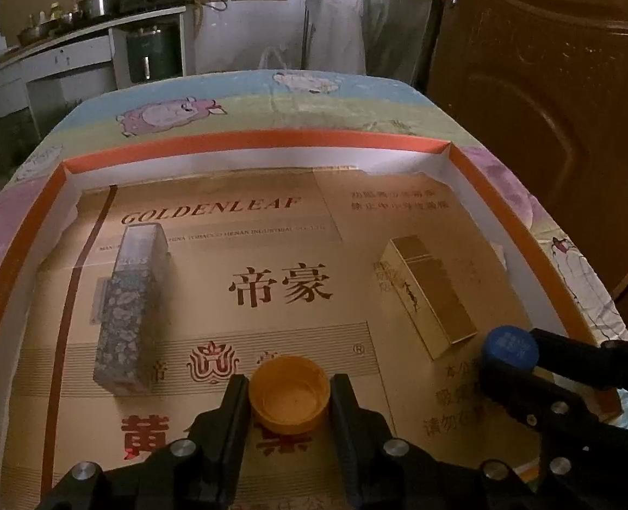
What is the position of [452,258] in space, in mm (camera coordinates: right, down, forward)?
(82, 0, 188)

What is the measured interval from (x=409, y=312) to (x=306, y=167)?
135 mm

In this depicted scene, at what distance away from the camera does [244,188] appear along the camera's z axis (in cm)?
21.7

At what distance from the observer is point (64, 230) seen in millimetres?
179

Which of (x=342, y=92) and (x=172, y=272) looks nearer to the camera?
(x=172, y=272)

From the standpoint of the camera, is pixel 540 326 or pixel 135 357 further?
pixel 540 326

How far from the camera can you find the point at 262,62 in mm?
1076

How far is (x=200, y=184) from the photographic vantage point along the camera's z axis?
218 mm

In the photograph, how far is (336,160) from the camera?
0.241 meters

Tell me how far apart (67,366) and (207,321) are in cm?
7.3

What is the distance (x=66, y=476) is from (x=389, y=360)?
12.9 cm

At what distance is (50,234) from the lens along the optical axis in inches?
6.50

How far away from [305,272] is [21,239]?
0.543 ft

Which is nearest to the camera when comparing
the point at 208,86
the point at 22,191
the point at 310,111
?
the point at 22,191

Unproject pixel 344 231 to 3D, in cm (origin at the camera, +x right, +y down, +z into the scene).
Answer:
(1.8, -1.4, 19.3)

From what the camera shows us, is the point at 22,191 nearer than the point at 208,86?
Yes

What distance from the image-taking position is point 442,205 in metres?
0.226

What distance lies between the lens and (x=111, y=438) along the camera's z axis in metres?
0.100

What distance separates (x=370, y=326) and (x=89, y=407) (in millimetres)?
132

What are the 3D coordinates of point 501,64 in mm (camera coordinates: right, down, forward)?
(438, -458, 598)

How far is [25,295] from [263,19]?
1947mm

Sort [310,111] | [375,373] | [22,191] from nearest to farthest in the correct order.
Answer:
1. [375,373]
2. [22,191]
3. [310,111]

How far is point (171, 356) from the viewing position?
12.9cm
